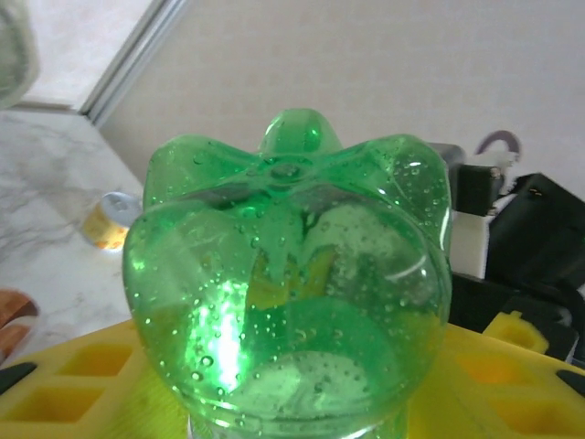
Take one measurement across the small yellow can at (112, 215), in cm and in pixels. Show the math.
Real span ≈ 9.3 cm
Opposite edges: (96, 246), (125, 194)
Span in the image = sqrt((125 - 96)^2 + (246 - 194)^2) = 60 px
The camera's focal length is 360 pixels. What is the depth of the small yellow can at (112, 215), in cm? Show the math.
Distance = focal length * real span / span in the image = 360 * 9.3 / 60 = 55.8 cm
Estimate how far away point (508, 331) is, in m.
0.138
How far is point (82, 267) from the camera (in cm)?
51.3
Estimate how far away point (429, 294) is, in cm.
6.3
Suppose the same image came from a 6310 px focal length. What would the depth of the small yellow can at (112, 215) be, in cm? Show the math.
Distance = focal length * real span / span in the image = 6310 * 9.3 / 60 = 978.1 cm
